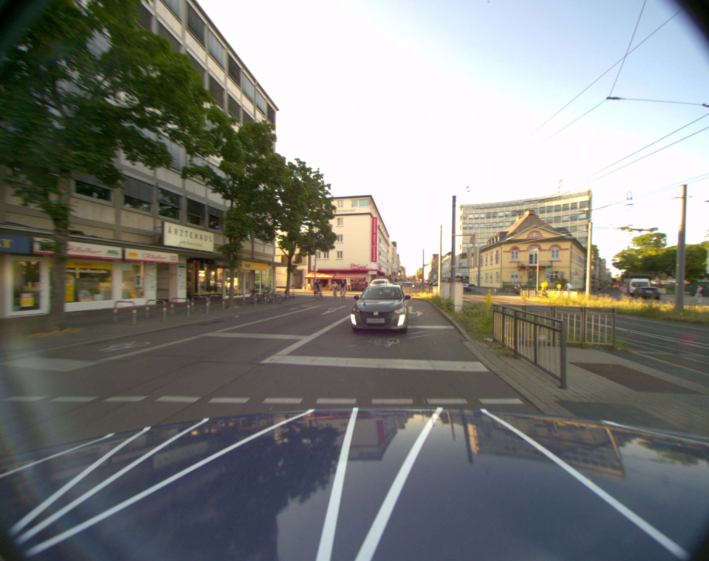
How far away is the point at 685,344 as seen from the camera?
23.3 ft

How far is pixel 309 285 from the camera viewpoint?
1735 inches

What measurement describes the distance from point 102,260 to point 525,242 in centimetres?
5198

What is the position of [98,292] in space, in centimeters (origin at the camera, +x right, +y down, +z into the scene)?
(-1219, 45, 1178)

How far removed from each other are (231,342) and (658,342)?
41.1ft

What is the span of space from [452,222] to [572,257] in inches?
1623

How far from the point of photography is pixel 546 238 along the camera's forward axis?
41.4 m

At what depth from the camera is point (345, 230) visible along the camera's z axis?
42.5 meters

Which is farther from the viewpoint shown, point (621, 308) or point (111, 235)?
point (621, 308)

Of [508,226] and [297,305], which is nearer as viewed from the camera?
[297,305]

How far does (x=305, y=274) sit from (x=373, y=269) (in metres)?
12.5

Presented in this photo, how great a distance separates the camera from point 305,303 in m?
19.6

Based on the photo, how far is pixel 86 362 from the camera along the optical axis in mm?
5431

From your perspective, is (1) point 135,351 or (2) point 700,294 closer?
(1) point 135,351

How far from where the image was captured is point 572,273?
4254 centimetres

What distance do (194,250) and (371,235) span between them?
3087 cm

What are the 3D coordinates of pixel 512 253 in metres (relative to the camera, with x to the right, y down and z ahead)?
(27.81, -5.32, 44.21)

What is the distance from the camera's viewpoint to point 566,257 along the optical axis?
40527mm

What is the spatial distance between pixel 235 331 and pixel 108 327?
4.39 m

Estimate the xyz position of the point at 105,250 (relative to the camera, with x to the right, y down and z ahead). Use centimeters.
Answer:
(-1051, -136, 1044)

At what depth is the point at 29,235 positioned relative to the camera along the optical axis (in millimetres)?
8104

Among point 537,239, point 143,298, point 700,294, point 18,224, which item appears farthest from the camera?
point 537,239

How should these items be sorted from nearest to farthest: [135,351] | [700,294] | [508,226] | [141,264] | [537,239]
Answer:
1. [135,351]
2. [141,264]
3. [700,294]
4. [537,239]
5. [508,226]
